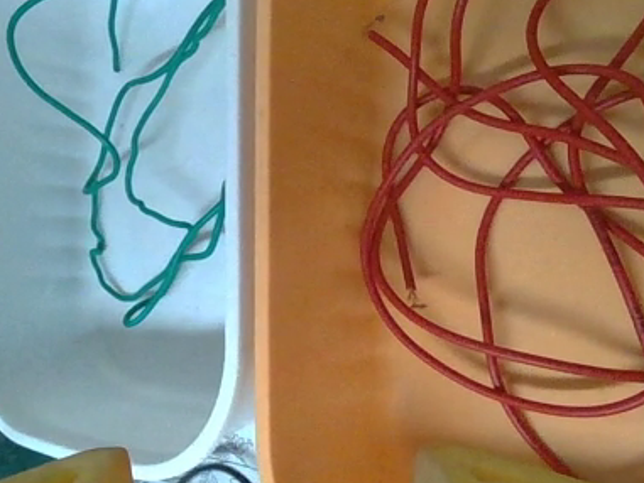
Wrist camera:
- If this photo were mirrored left to right, would the part of the white oval plastic dish near (70,380) end up on the right half?
A. yes
B. no
- A
- If a hand at the photo's centre retreats from the white oval plastic dish near (70,380), does it go left or right?
A. right
B. left
- A
